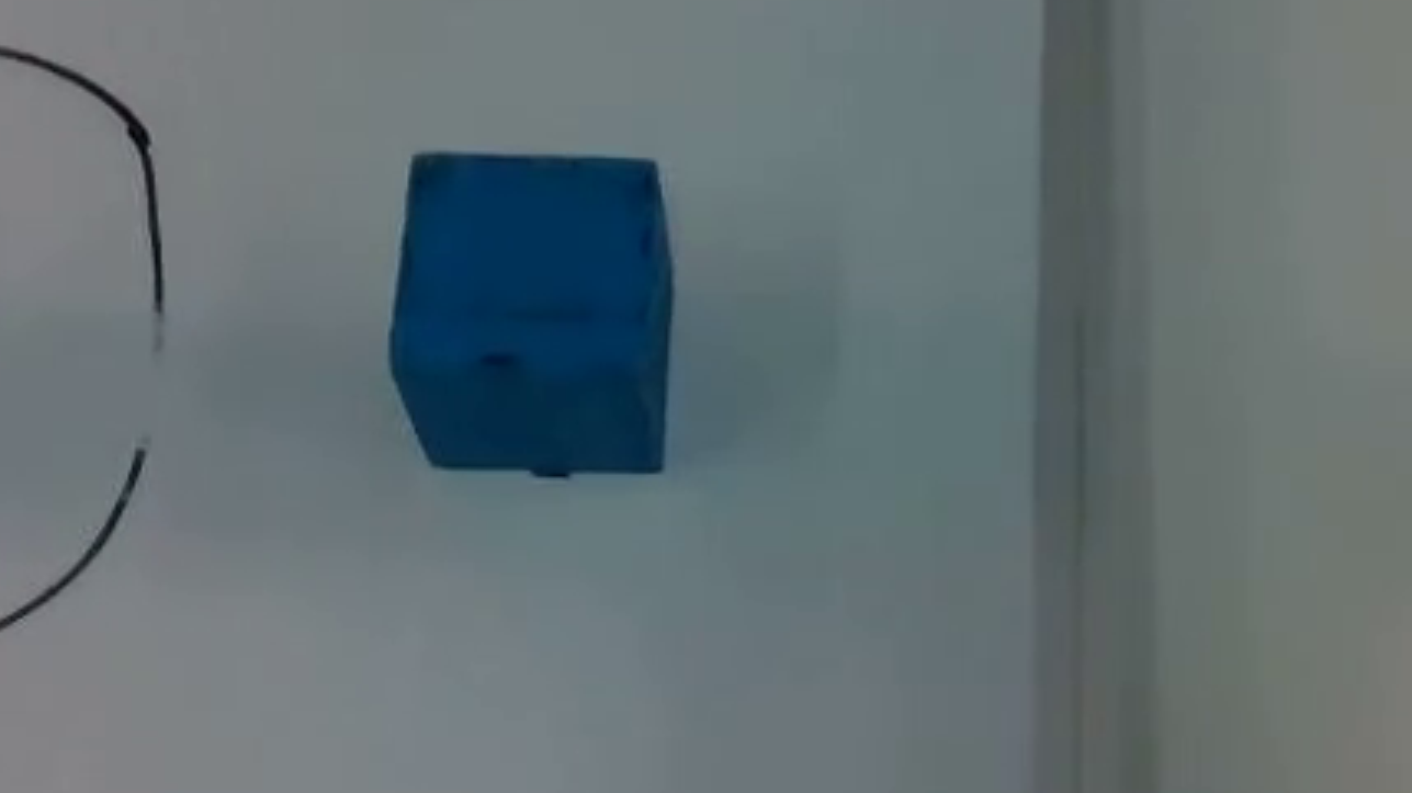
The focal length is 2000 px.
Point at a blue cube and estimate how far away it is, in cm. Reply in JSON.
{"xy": [531, 324], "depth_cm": 38.3}
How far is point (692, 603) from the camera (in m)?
0.415
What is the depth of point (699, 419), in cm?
43.4
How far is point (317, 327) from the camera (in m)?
0.446
